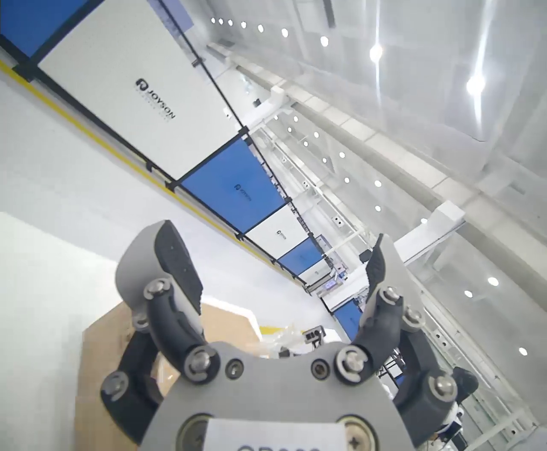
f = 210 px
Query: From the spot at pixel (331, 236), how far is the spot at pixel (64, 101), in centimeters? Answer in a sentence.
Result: As the crow flies, the spot at pixel (331, 236) to the spot at pixel (64, 101) is 739.3 centimeters.
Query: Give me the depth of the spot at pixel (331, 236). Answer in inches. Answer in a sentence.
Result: In camera coordinates, the spot at pixel (331, 236) has a depth of 304.4 inches.
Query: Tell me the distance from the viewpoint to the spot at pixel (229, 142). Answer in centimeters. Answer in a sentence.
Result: The camera is separated from the spot at pixel (229, 142) by 241.2 centimeters.
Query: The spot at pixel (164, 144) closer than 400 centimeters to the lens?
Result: Yes.
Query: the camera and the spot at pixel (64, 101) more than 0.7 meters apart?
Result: Yes.
